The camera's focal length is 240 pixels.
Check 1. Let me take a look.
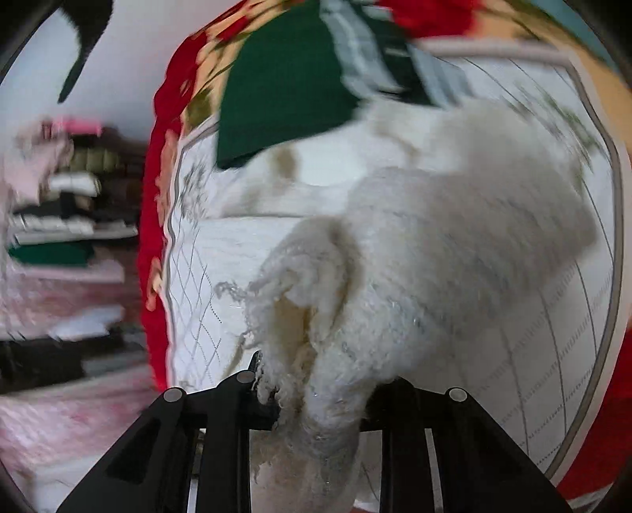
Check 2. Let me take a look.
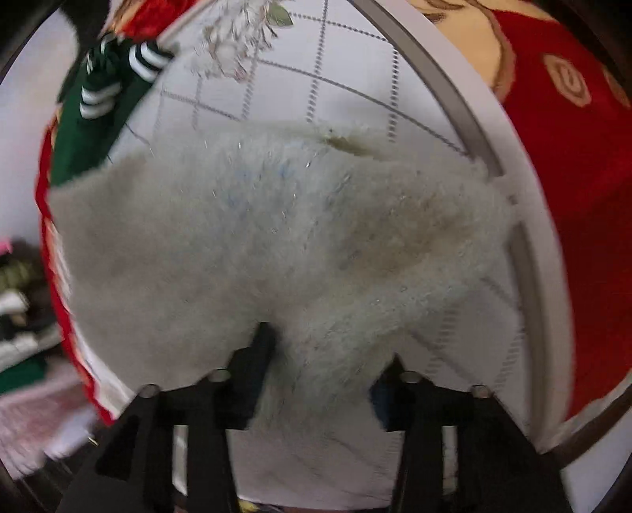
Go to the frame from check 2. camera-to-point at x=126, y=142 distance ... 219 mm
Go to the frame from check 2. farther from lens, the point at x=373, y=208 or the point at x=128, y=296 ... the point at x=128, y=296
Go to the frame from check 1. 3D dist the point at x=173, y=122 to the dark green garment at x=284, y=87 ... 728 mm
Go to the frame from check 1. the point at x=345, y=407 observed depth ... 61 mm
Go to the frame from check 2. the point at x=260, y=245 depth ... 178 mm
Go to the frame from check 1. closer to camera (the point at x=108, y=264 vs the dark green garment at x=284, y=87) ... the dark green garment at x=284, y=87
